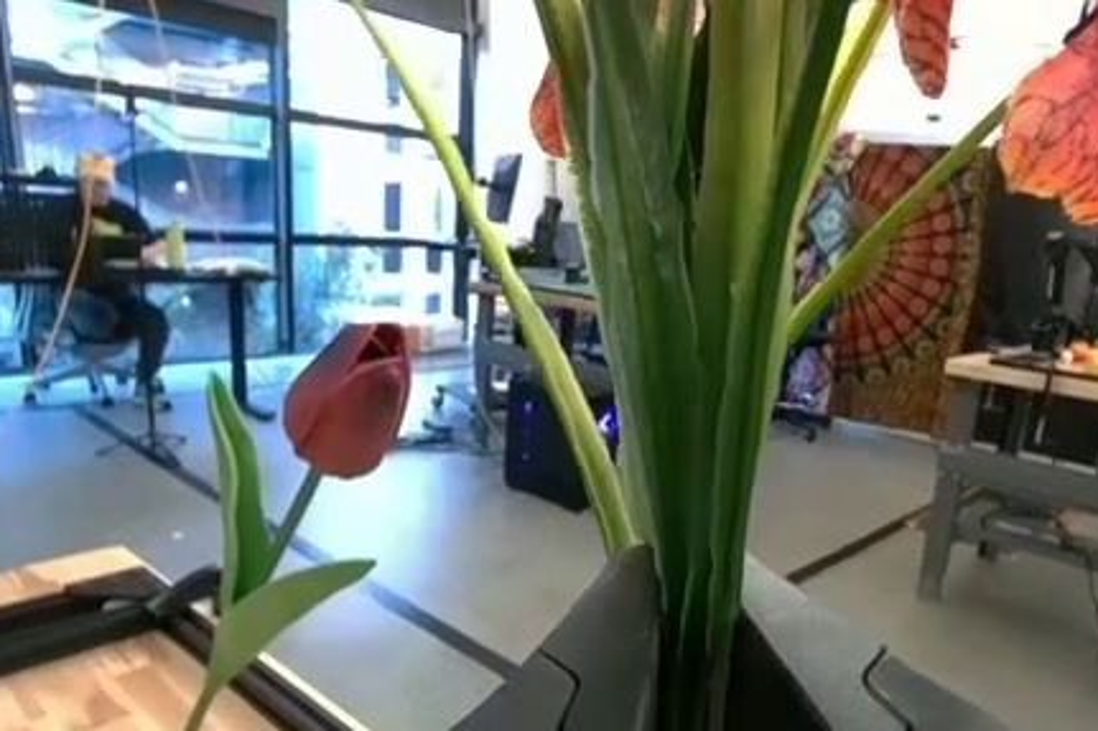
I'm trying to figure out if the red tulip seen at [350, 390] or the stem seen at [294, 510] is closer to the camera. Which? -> The red tulip
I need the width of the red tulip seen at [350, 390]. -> Roughly 3 cm
